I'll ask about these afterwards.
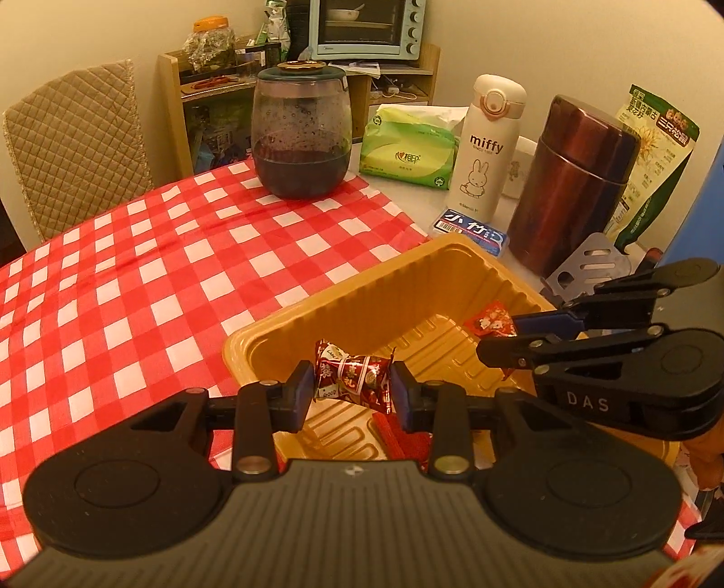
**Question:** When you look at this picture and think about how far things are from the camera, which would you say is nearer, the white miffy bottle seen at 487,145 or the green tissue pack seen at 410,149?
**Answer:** The white miffy bottle, I think.

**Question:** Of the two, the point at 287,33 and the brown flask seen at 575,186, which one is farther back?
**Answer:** The point at 287,33 is further.

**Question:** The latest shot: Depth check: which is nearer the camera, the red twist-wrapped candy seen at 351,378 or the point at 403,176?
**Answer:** The red twist-wrapped candy seen at 351,378 is closer to the camera.

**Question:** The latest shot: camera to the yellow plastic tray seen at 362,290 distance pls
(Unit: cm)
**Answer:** Depth: 22.9 cm.

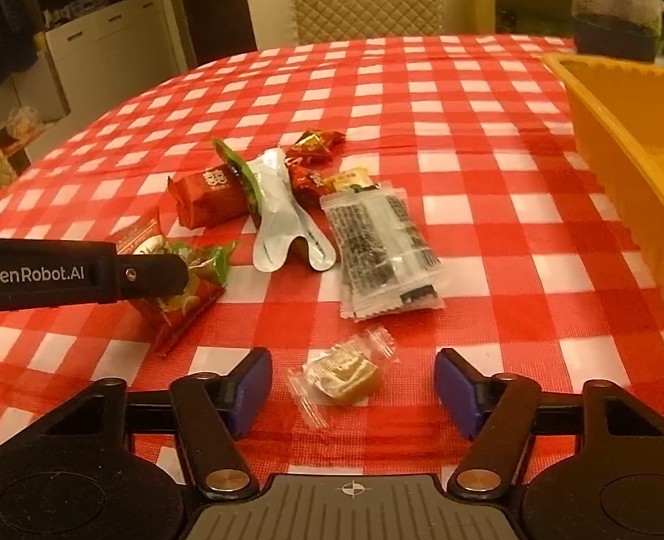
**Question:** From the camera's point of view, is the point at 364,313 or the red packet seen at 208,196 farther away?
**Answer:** The red packet seen at 208,196 is the farther one.

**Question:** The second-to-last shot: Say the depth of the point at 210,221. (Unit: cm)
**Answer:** Its depth is about 37.1 cm.

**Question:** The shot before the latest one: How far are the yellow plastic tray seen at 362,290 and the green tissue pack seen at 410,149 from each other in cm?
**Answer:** ~29.7 cm

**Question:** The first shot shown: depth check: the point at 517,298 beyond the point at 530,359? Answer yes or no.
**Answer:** yes

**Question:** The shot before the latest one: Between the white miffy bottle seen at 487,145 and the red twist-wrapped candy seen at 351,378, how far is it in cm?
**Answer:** I get 30.8 cm.

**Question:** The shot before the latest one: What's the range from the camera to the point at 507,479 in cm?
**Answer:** It's about 5.2 cm away.

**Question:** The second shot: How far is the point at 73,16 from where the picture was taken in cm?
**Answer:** Estimated at 188.6 cm.

